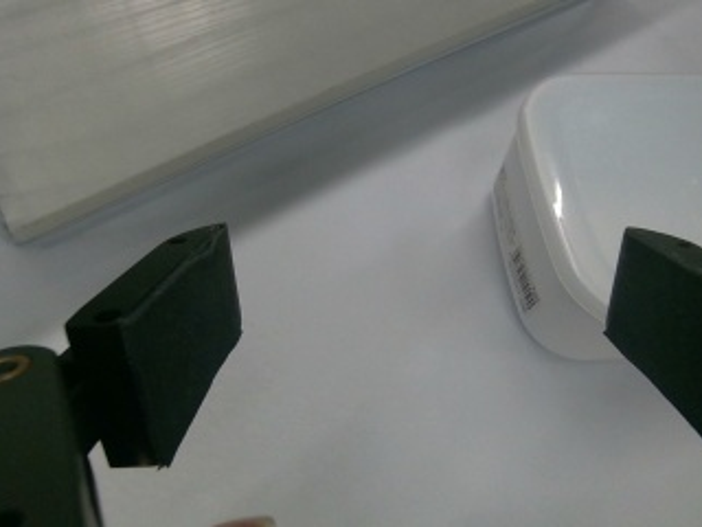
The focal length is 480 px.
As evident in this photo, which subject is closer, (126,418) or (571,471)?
(126,418)

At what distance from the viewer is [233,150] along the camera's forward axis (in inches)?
9.67

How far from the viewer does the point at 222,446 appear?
0.608 feet

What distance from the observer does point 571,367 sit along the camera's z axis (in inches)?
7.96

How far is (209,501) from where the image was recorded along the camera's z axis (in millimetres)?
177

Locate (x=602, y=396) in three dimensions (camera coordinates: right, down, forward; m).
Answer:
(0.109, 0.058, 0.197)

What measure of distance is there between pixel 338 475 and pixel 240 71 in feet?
0.666

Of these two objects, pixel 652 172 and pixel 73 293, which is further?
pixel 73 293

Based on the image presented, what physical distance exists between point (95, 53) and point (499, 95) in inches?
8.64

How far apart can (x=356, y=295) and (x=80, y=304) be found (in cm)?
11.6

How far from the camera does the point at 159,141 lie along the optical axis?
0.235m

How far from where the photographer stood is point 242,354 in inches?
7.94

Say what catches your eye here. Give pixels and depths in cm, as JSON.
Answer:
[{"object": "box", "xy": [672, 187], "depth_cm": 16.6}]

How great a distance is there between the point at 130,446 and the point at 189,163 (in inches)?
7.07

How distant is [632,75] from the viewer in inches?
7.49

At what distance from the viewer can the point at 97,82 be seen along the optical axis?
249 mm

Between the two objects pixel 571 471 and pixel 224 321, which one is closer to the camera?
pixel 224 321

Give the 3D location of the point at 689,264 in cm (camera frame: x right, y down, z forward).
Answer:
(5.9, 0.0, 7.8)
